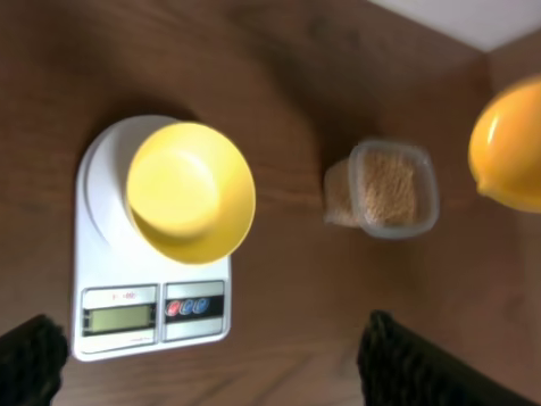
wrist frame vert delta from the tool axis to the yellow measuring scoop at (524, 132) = Up 21 millimetres.
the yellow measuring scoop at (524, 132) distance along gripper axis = 121 millimetres.
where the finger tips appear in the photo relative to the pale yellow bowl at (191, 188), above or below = Below.
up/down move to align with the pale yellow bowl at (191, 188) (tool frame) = Down 69 millimetres.
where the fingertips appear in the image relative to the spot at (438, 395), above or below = Above.
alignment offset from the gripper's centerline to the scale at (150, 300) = Left 59 millimetres and down 156 millimetres.
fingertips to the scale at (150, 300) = 256 millimetres.
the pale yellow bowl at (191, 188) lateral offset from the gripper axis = Left 23 millimetres.
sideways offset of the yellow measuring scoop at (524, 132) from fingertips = Right 165 millimetres.
